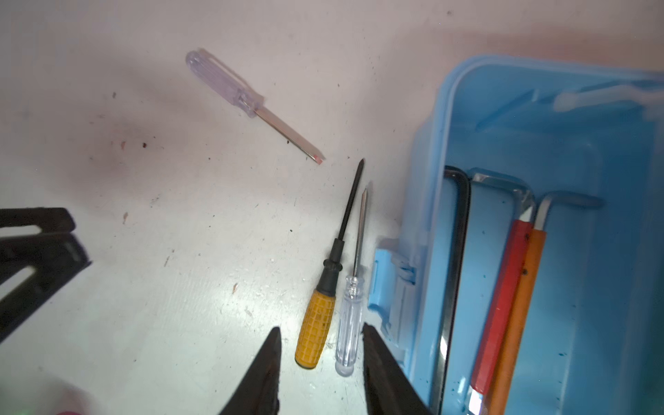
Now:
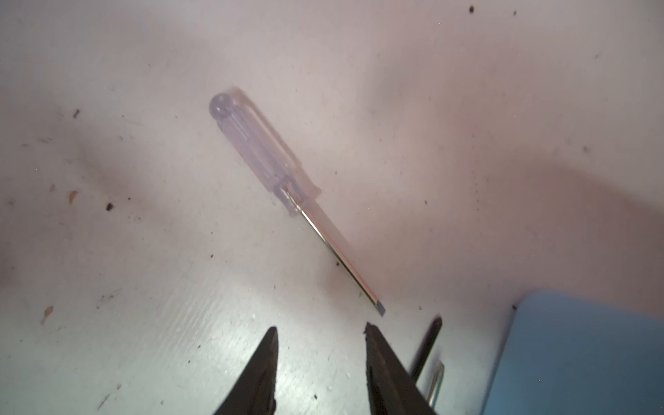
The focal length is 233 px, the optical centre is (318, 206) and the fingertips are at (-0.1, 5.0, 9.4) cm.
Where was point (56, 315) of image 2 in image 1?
[130, 217]
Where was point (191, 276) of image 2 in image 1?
[200, 174]
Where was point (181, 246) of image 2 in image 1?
[190, 158]
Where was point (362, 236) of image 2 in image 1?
[300, 120]
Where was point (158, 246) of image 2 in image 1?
[177, 161]
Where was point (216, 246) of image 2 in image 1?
[210, 152]
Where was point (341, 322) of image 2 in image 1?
[298, 178]
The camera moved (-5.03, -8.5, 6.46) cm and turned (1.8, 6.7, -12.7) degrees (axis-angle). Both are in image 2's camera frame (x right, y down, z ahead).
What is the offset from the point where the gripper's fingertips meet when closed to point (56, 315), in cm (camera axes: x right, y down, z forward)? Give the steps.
Match in image 1: (130, 217)
Lens distortion: small
Corrected for the turn = (130, 217) rotated by (-1.8, -6.7, 12.7) degrees = (82, 176)
Parallax in y = 176 - 315 = -139 px
Pixels from centre = 176 - 206 = -30 px
Depth = (focal length * move down - pixels from centre * move ahead) / parallax = (233 * (-8.5) - (-30) * 6.46) / (-139) = (-1980.5 - (-193.8)) / (-139) = -1786.7 / (-139) = 12.9 cm
Right of the camera: about -14.6 cm
Down from the camera: about 5.7 cm
From the fingertips = (right, down, depth) - fingertips = (-14.6, 5.7, 12.9) - (-0.1, 5.0, 9.4) = (-14.5, 0.7, 3.5) cm
Would closing now pinch that exact spot? no
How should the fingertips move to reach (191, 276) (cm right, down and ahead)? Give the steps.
Match in image 1: (200, 174)
Lens distortion: small
Corrected for the turn = (200, 174) rotated by (-1.8, -6.7, 12.7) degrees = (175, 150)
Parallax in y = 150 - 276 = -126 px
Pixels from centre = 150 - 206 = -56 px
Depth = (focal length * move down - pixels from centre * move ahead) / parallax = (233 * (-8.5) - (-56) * 6.46) / (-126) = (-1980.5 - (-361.76)) / (-126) = -1618.74 / (-126) = 12.8 cm
Right of the camera: about -7.0 cm
Down from the camera: about 3.6 cm
From the fingertips = (right, down, depth) - fingertips = (-7.0, 3.6, 12.8) - (-0.1, 5.0, 9.4) = (-6.9, -1.4, 3.4) cm
Would closing now pinch that exact spot? no
